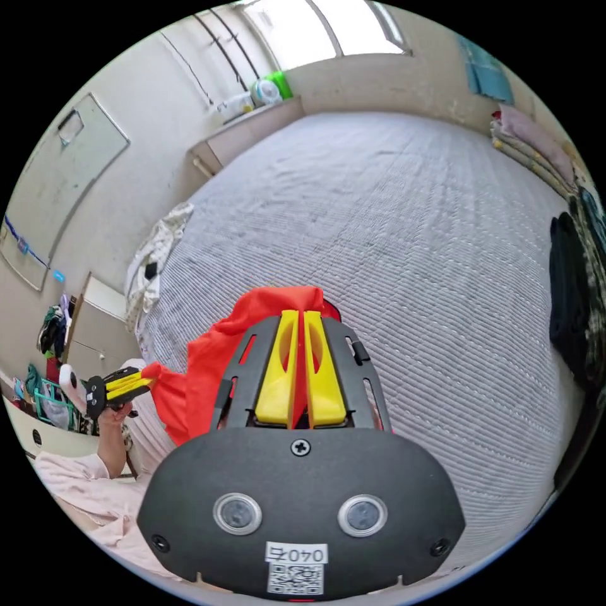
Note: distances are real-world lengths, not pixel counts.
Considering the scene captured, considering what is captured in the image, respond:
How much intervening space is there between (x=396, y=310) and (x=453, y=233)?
0.259 m

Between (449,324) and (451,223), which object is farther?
(451,223)

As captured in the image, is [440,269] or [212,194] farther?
[212,194]

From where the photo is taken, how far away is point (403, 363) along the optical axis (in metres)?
0.247

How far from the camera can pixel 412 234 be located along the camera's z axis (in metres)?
0.334

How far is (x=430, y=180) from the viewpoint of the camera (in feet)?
1.264

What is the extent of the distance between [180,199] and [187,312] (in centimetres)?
150.4

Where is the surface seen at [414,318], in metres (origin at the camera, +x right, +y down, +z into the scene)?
(0.188, 0.014, 0.269)

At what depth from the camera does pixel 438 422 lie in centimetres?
19.0

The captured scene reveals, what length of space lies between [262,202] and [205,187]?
28.21 inches

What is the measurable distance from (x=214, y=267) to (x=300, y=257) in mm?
269

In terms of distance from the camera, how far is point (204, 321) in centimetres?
39.9

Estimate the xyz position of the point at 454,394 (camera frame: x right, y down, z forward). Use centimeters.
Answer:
(23.4, 13.0, 19.9)

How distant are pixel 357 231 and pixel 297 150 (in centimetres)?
76.9

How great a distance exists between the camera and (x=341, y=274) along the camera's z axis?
344 millimetres

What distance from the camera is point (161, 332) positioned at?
44.5 cm

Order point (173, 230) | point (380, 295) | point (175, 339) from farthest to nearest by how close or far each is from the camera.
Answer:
point (173, 230)
point (175, 339)
point (380, 295)

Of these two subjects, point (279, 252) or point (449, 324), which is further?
point (279, 252)

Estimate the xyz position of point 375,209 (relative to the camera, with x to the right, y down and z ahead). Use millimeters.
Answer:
(181, -257, 392)

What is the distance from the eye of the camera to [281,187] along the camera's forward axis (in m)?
0.567

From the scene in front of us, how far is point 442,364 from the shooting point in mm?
225

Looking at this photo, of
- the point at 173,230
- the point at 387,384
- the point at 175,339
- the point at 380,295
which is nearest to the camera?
the point at 387,384

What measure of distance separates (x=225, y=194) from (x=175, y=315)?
64.6cm
